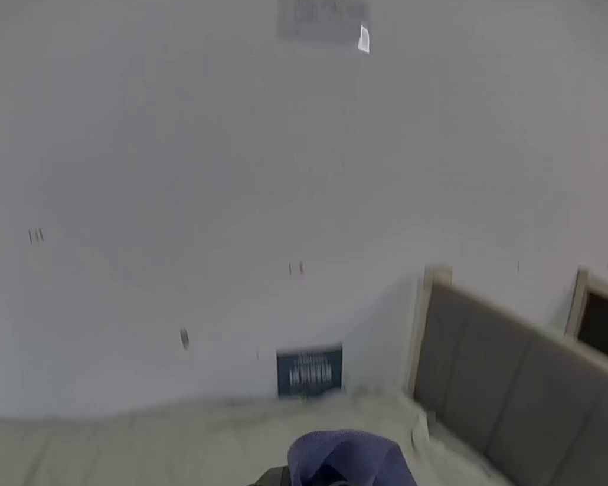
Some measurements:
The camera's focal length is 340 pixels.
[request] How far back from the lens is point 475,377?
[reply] 55.0 centimeters
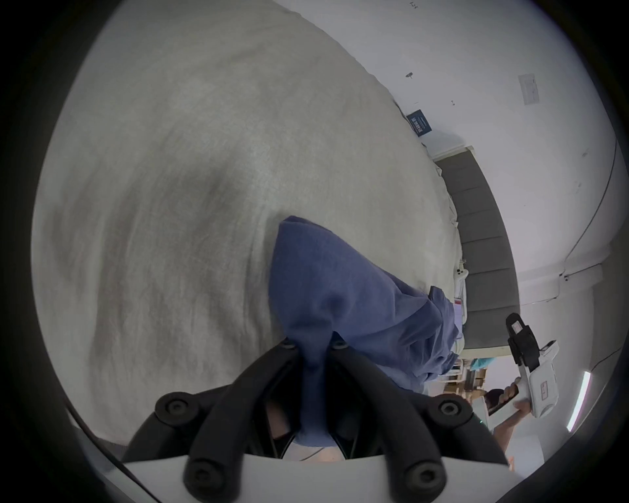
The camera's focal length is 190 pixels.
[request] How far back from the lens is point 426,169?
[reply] 56.9 centimeters
